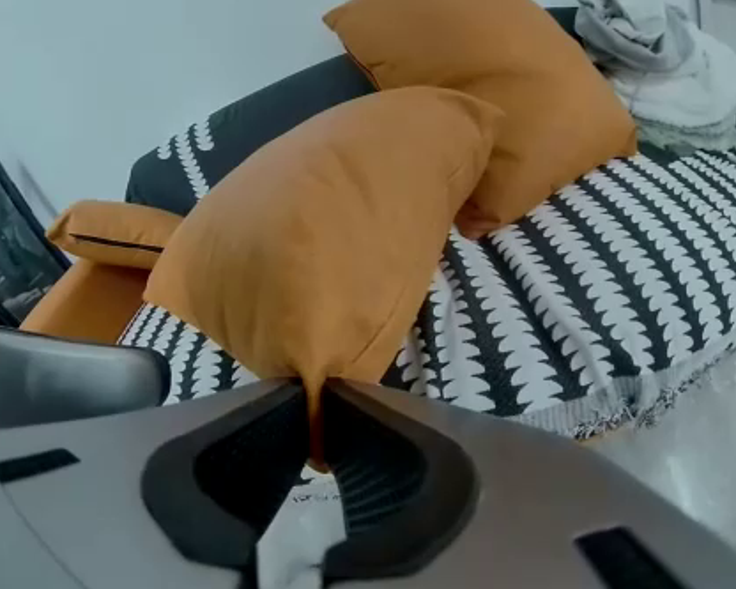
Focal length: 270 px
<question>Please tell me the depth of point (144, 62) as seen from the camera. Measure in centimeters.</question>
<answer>36.0cm</answer>
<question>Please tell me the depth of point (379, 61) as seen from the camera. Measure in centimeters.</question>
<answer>35.4cm</answer>
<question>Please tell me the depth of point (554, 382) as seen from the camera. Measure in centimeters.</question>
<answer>23.1cm</answer>
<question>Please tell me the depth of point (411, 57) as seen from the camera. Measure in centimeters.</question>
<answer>32.9cm</answer>
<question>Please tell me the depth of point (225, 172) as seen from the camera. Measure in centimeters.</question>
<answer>52.9cm</answer>
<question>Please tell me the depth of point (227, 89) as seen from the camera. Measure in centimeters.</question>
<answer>46.6cm</answer>
